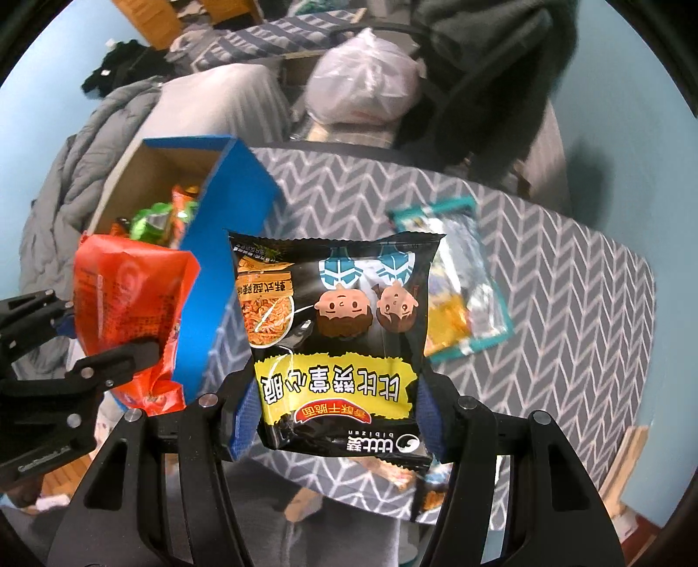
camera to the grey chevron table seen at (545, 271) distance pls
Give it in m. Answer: About 0.231 m.
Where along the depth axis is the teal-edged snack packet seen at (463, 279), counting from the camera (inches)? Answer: About 9.2 in.
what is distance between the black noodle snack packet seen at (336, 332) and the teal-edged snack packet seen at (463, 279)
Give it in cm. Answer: About 18.3 cm.
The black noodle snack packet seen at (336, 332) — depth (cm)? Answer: About 9.4 cm.
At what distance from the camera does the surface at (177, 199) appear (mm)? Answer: About 272 mm.
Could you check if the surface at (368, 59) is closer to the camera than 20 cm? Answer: No.
